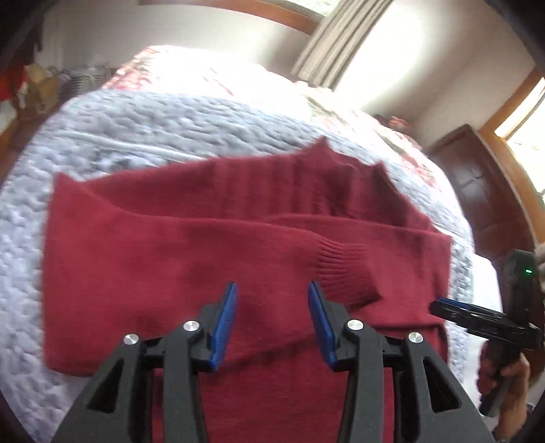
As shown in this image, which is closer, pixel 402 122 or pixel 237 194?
pixel 237 194

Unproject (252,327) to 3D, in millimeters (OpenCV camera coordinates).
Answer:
(-17, 81, 164)

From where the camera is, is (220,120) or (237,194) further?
(220,120)

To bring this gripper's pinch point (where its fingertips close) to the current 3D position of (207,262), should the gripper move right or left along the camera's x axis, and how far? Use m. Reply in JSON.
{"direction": "left", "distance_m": 0.058}

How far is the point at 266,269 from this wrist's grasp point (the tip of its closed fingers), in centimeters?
5.9

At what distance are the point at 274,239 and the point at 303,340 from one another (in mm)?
100

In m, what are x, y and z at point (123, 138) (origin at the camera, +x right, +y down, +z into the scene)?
(-0.189, -0.118, 0.196)

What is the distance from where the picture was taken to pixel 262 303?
17.4 centimetres

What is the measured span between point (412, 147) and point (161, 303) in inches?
60.56

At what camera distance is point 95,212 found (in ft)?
0.481

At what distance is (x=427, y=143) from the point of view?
50.26 inches

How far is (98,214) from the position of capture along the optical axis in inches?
5.83

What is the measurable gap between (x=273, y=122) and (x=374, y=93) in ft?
5.539

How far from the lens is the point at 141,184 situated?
17.8 centimetres

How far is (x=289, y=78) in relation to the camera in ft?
4.320

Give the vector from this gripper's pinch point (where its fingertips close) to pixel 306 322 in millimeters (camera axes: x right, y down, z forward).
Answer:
(31, 47, 45)

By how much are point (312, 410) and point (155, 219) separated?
0.770ft

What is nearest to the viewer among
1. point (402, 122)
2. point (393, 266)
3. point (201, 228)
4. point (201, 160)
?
point (201, 228)

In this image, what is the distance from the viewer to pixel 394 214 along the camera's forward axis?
10.44 inches

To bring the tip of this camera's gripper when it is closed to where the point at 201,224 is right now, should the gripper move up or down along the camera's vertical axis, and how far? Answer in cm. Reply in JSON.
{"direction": "up", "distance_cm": 4.2}

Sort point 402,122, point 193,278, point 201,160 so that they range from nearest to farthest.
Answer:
point 193,278 → point 201,160 → point 402,122

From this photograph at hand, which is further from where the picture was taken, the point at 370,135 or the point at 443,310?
the point at 370,135

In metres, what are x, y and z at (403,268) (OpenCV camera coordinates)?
(0.185, 0.051, 0.251)

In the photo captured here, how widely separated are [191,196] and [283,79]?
107.2 cm

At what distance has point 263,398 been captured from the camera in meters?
0.136

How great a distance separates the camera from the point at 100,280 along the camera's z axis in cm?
12.7

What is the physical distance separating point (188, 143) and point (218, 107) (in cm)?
9.6
